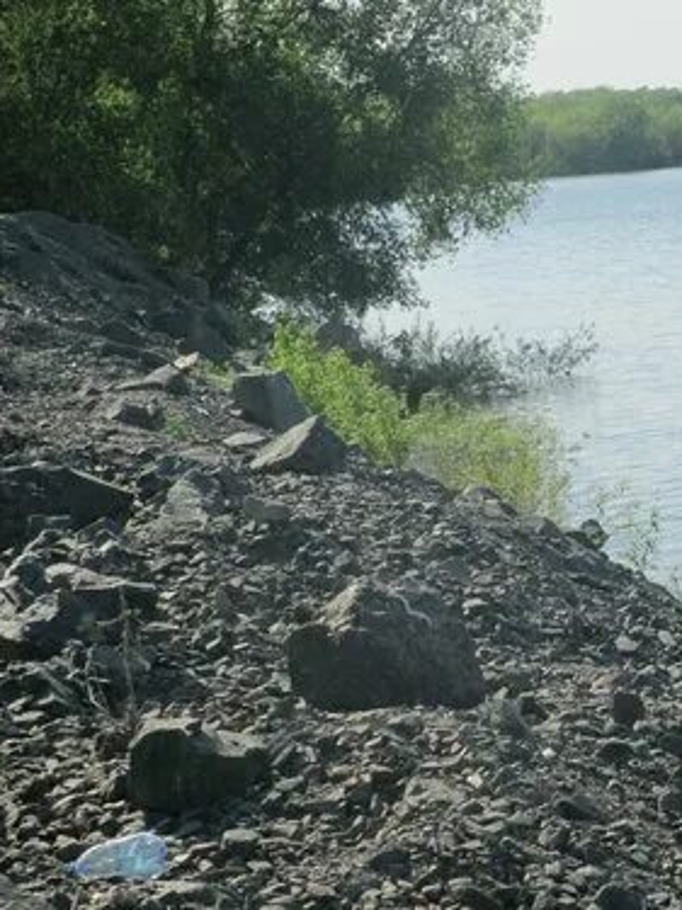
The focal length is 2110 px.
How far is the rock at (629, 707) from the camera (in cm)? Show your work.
Endpoints: (627, 690), (627, 725)
Real size ~ 18.2 cm
Apparent size = 725 - 690 = 35 px
Distance = focal length * real size / apparent size = 2110 * 18.2 / 35 = 1097.2 cm
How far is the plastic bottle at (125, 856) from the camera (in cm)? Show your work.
Endpoints: (71, 864), (168, 863)
Real size ~ 37.1 cm
Apparent size = sqrt((168 - 71)**2 + (864 - 863)**2) = 97 px
Distance = focal length * real size / apparent size = 2110 * 37.1 / 97 = 807.0 cm
